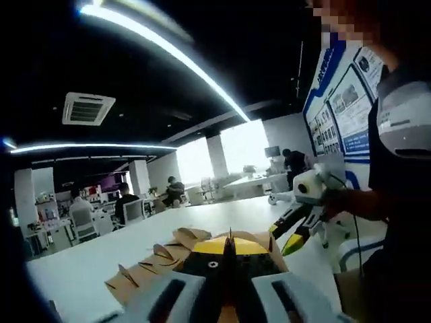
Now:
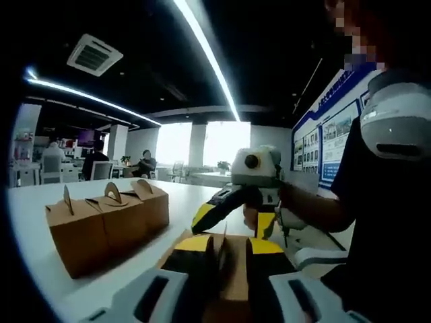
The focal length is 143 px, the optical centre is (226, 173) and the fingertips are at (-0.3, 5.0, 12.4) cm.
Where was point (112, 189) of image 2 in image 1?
[160, 249]
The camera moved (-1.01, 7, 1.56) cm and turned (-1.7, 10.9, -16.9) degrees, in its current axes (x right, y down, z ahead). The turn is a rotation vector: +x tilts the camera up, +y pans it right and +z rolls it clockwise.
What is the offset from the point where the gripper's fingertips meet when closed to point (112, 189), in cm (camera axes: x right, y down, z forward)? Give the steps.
Same point in image 1: (160, 249)
Lens distortion: too large to triangulate
Depth by eye ≈ 20.0 cm
Right of the camera ≈ -20.9 cm
Down from the camera ≈ 2.9 cm
From the fingertips = (right, down, depth) − fingertips = (-20.9, 2.9, 20.0) − (-0.3, 5.0, 12.4) = (-20.6, -2.1, 7.6) cm
Would the fingertips close on that exact spot? no
